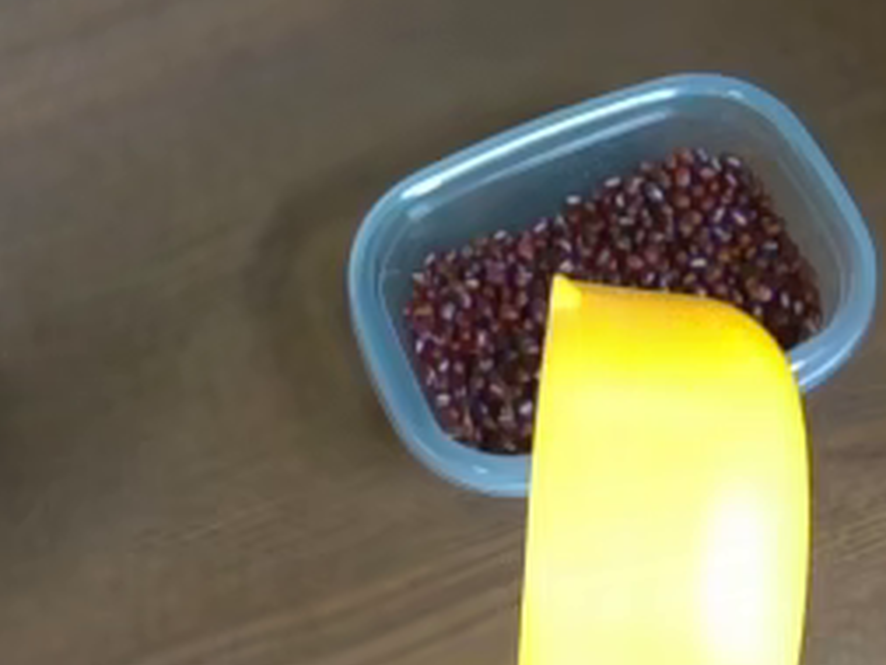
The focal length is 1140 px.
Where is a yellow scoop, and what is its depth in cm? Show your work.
Position in the image: (667, 568)
Endpoints: (530, 534), (806, 555)
Size in the image = sqrt((806 - 530)^2 + (555 - 534)^2) = 277 px
Real size: about 2.6 cm
Depth = focal length * real size / size in the image = 1140 * 2.6 / 277 = 10.7 cm
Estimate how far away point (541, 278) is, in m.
0.40
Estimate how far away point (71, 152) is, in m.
0.47
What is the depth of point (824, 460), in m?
0.41
